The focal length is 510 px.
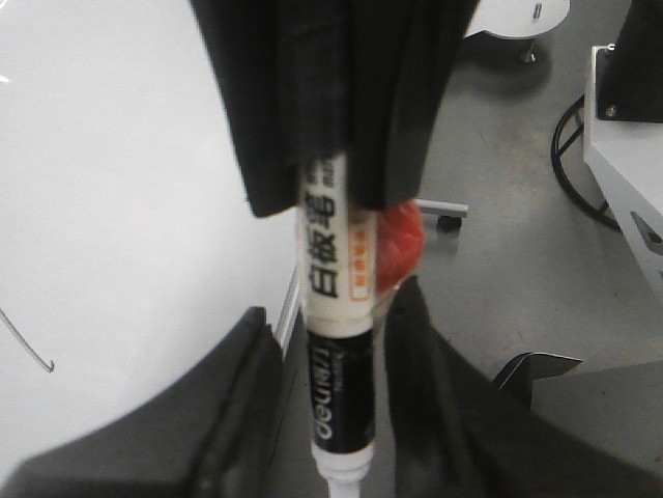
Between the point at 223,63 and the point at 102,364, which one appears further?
the point at 102,364

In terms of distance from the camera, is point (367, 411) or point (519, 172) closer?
point (367, 411)

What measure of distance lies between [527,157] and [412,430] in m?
1.374

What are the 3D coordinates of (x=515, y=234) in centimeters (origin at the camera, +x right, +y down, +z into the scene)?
(44.7, 2.2, 124.5)

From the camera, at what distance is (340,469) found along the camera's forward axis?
0.347 feet

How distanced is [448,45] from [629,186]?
1.286 ft

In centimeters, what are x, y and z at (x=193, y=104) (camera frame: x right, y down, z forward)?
(-10.9, -9.5, 40.0)

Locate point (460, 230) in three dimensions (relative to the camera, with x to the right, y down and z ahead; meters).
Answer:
(0.321, 0.012, 1.275)

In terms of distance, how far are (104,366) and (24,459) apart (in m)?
0.066

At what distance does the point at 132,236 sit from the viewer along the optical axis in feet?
1.173

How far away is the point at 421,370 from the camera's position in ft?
0.305

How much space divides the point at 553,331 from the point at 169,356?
0.967 meters

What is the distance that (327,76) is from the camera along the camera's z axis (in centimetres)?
7.5

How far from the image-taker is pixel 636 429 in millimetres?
560

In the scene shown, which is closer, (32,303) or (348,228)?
(348,228)

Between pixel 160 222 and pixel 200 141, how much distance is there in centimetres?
7.4

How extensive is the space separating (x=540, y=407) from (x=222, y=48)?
0.884 metres

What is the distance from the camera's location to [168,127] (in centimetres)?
38.3

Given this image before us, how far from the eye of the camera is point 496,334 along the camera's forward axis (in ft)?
3.719

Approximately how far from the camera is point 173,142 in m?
0.386

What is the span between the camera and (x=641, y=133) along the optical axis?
16.05 inches

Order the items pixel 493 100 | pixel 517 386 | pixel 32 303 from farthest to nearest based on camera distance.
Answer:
1. pixel 493 100
2. pixel 517 386
3. pixel 32 303

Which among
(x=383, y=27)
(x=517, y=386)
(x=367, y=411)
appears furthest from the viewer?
(x=517, y=386)
